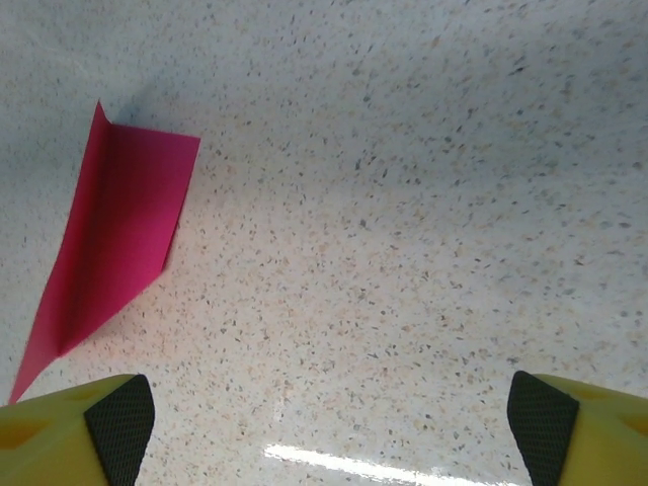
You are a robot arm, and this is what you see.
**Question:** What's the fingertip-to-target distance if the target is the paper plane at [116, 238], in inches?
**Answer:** Looks like 10.1 inches.

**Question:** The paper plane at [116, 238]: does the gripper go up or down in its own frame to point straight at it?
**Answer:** Move the gripper down.

